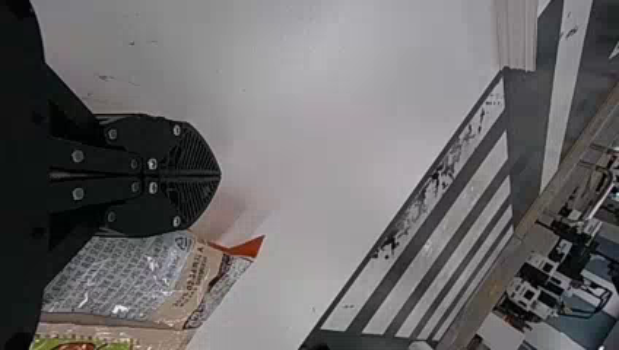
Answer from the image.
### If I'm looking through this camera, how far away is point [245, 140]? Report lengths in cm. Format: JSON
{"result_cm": 24.5}

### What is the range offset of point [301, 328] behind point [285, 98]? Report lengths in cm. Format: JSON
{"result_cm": 17.6}

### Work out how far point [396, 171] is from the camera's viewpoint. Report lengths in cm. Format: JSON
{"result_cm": 40.9}

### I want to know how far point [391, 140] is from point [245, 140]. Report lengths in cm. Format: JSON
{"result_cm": 19.4}

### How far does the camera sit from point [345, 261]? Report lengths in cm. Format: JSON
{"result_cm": 42.6}

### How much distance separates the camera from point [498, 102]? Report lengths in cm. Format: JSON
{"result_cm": 248.8}

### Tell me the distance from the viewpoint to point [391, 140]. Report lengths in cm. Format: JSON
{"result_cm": 37.4}

